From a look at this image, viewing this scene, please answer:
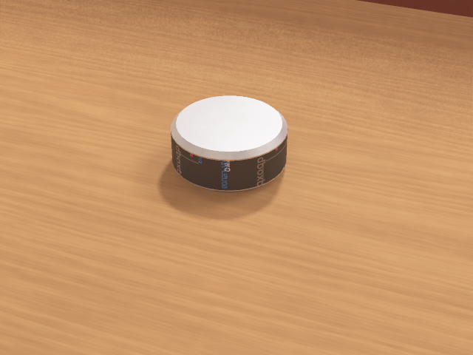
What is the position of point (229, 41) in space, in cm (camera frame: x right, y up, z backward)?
(-0.7, 12.9, -79.1)

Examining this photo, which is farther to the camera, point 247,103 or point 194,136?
point 247,103

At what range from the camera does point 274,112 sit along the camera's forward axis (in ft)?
2.018

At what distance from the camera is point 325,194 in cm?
59.1

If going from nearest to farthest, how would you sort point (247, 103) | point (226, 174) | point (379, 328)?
1. point (379, 328)
2. point (226, 174)
3. point (247, 103)

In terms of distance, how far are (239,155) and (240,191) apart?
3.0 centimetres

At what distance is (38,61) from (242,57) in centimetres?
18.4

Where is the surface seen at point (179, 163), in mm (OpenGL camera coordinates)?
(-41, 10, -597)

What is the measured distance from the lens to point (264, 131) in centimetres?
59.4

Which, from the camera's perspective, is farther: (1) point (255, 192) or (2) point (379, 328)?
(1) point (255, 192)

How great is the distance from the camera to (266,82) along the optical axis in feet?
2.378

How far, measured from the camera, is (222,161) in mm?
573

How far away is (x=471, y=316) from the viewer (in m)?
0.493

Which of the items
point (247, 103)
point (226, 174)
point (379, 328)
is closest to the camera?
point (379, 328)

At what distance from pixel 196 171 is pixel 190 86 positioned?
0.504 feet

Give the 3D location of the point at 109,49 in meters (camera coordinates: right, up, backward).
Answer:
(-0.118, 0.118, -0.775)

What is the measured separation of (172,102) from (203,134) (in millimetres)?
115

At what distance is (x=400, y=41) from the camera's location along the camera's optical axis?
79.1cm

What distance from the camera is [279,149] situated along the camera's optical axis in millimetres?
591

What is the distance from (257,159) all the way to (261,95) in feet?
0.465

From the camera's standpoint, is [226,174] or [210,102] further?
[210,102]

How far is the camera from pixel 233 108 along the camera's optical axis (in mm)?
620

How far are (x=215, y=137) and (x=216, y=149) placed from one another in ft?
0.047
